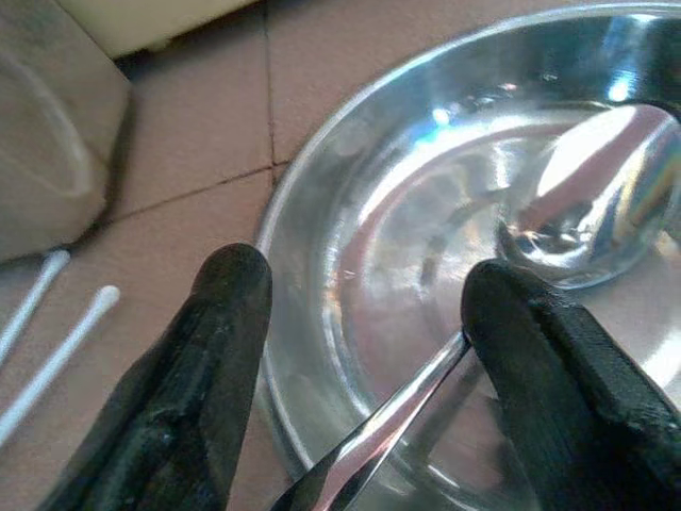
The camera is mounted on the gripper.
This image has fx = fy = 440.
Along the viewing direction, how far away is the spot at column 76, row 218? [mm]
187 millimeters.

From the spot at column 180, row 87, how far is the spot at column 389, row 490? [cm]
It's about 22.6 centimeters.

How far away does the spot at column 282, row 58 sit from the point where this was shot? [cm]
Maybe 22.3 centimeters.

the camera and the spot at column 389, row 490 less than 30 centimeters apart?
Yep.

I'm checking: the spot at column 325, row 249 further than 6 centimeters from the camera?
Yep.

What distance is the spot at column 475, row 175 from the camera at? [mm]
Estimated at 149 millimeters.

